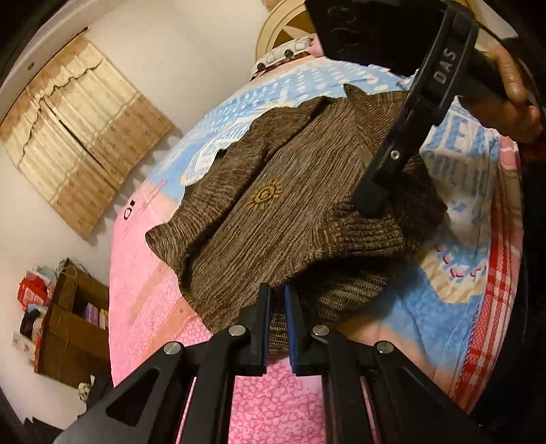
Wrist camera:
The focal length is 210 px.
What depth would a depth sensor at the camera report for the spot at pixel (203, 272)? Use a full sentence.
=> The depth at the spot at pixel (203, 272) is 8.8 inches.
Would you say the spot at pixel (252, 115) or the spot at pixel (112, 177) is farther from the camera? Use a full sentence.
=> Depth comparison of the spot at pixel (252, 115) and the spot at pixel (112, 177): the farther is the spot at pixel (112, 177).
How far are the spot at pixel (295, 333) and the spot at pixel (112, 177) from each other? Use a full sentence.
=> From the spot at pixel (295, 333) to the spot at pixel (112, 177) it is 83.8 inches.
